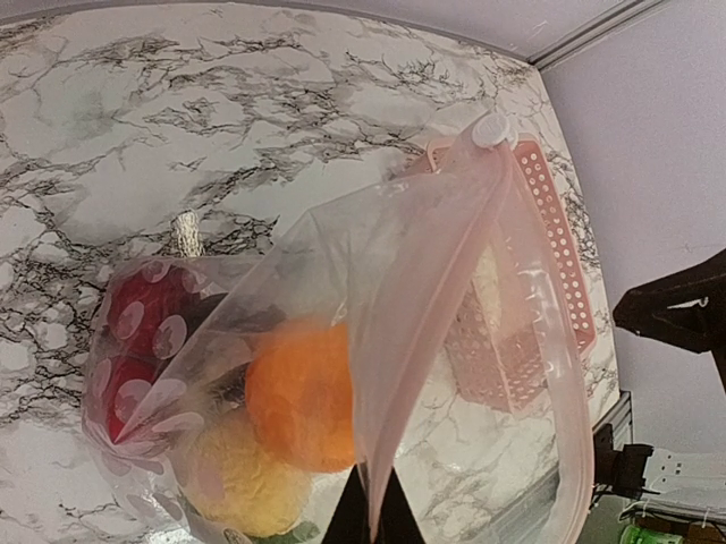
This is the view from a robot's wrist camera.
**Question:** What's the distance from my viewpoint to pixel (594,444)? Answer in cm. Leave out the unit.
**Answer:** 56.0

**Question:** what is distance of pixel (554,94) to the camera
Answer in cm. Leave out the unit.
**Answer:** 67.0

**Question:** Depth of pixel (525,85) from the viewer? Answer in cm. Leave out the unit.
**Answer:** 61.7

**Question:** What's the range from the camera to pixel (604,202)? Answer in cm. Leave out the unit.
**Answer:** 64.2

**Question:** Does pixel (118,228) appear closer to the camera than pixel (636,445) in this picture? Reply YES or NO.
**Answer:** YES

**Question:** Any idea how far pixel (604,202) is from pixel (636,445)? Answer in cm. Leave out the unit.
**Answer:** 45.1

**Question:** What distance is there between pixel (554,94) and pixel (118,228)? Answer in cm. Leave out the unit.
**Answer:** 79.2

